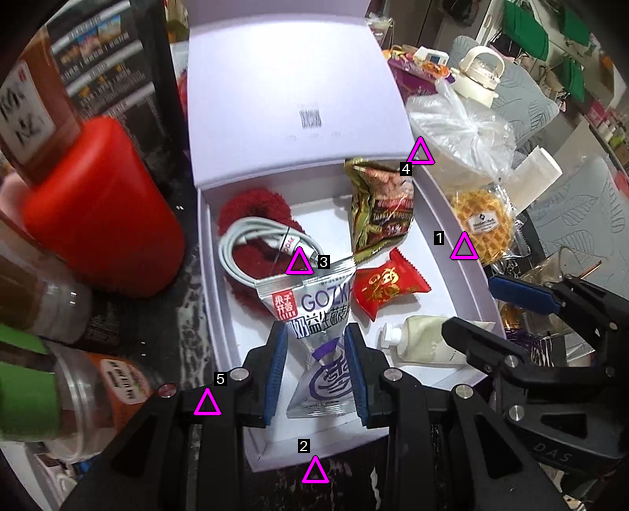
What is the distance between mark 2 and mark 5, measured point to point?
16.4 centimetres.
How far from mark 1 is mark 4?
10.9 centimetres.
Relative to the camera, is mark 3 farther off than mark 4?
No.
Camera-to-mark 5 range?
6.3 centimetres.
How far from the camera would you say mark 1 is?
19.3 centimetres.
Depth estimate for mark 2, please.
15.4 centimetres.
